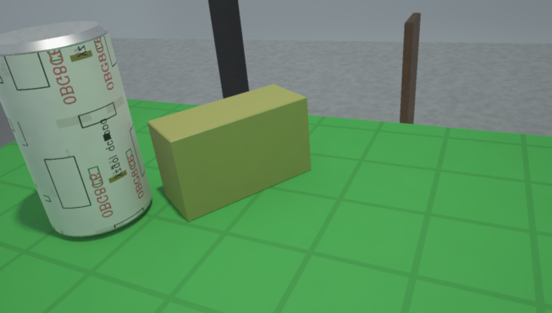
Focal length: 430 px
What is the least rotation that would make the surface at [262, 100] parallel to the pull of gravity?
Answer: 90°
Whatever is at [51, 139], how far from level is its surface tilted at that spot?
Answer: 90°
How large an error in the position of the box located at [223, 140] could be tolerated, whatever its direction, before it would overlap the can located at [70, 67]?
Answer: 9 millimeters
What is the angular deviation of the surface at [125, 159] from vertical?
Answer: 0°
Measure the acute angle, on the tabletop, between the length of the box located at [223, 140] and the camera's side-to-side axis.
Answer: 34°
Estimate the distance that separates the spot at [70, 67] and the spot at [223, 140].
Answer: 94 millimeters
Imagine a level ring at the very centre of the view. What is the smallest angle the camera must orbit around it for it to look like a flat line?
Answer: 28°
